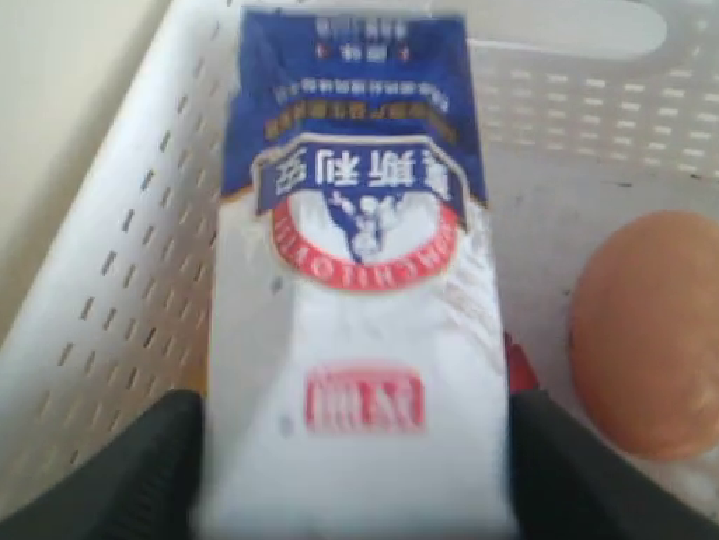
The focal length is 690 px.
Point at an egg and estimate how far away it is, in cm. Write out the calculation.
Location: (669, 333)
Opposite edges: (669, 211), (669, 460)
Apparent size = 460 - 211 = 249 px
Actual size ≈ 5.7 cm
Depth = focal length · actual size / apparent size = 690 · 5.7 / 249 = 15.8 cm
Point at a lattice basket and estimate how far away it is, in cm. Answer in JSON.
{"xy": [115, 305], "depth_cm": 14.9}
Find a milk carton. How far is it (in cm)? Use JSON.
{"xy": [353, 262], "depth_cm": 10.6}
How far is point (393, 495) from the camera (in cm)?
9.4
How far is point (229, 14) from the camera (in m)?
0.166
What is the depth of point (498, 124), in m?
0.204
